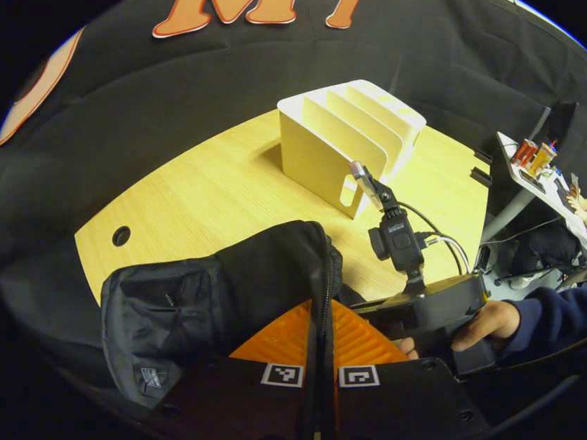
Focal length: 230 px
Depth estimate for pixel (134, 255), please. (in cm) A rough figure will do.
Answer:
38 cm
Find the depth of pixel (306, 116). (in cm) A rough figure will do.
Answer:
45 cm
What's the range from the camera to pixel (189, 325) (cm)? A rough figure will do.
Answer:
27 cm
How far from the camera would you say pixel (472, 231) is (cm)? A rough figure will do.
Answer:
43 cm
Which is nearer to the camera, would you say: pixel (414, 104) or pixel (416, 370)?
Answer:
pixel (416, 370)
Tell me the distance between the camera and pixel (386, 82). (in cm) A rough figure will do.
Answer:
77 cm
How distant is pixel (386, 82) from pixel (472, 231) (cm)? A rough figure will do.
Answer:
81 cm
